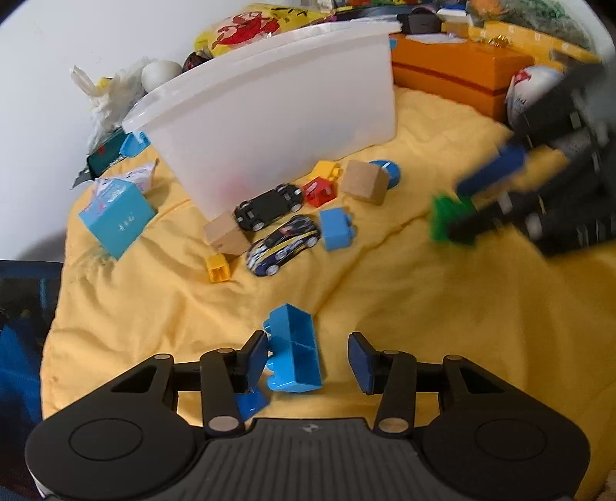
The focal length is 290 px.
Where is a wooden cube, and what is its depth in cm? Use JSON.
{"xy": [364, 181], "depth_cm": 21.4}
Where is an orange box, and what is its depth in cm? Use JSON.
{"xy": [471, 73], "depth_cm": 25.6}
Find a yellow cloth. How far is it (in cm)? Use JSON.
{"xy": [531, 319], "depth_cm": 13.5}
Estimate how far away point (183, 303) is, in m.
0.22
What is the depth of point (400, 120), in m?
0.30
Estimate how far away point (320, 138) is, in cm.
25.6
